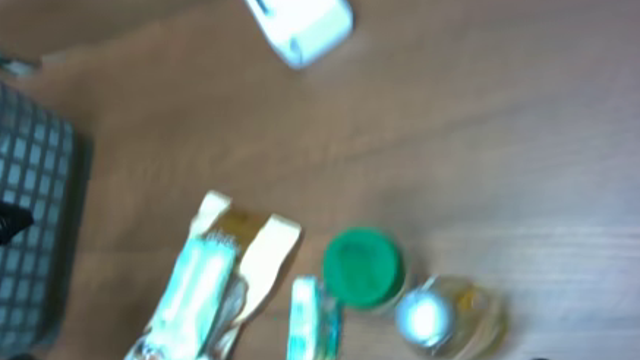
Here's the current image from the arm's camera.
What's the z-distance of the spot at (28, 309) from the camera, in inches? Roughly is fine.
24 inches
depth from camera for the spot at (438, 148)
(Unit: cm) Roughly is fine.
47 centimetres
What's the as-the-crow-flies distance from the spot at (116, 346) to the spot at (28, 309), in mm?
130 millimetres
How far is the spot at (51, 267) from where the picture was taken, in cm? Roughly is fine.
64 centimetres
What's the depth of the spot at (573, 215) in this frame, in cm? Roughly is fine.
39 centimetres
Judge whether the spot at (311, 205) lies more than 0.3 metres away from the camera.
yes
